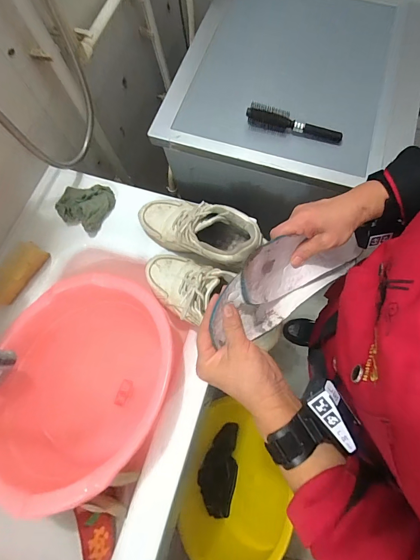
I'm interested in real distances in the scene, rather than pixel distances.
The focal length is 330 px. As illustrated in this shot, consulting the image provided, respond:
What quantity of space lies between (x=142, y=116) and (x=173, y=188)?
38.9cm

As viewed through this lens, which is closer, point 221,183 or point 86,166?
point 221,183

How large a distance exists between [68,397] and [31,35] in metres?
0.651

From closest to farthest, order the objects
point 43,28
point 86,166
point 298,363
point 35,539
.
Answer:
point 43,28 → point 35,539 → point 86,166 → point 298,363

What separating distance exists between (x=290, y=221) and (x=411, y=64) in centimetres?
110.0

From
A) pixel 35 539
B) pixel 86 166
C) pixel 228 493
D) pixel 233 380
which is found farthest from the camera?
pixel 228 493

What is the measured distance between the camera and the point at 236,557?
916 mm

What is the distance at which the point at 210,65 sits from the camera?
3.451 feet

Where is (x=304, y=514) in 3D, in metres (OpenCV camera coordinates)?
(0.093, 0.216, 0.337)

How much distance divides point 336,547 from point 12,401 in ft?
1.863

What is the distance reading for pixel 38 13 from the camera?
0.541 metres

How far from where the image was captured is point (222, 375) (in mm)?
372

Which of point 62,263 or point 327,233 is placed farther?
point 62,263

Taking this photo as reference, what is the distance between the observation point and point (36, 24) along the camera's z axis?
21.72 inches

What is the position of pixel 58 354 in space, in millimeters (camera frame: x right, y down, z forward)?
(-279, 129, 688)

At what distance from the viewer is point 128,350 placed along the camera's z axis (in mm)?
708

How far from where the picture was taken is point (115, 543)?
58.9 cm

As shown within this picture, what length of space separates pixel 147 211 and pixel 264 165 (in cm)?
25.6

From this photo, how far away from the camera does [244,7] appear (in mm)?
837

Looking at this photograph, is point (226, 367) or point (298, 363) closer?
point (226, 367)

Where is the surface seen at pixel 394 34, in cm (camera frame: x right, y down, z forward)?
(58.1, -77.6, 88.5)

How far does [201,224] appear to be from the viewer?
0.565 metres

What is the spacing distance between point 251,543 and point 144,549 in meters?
0.472
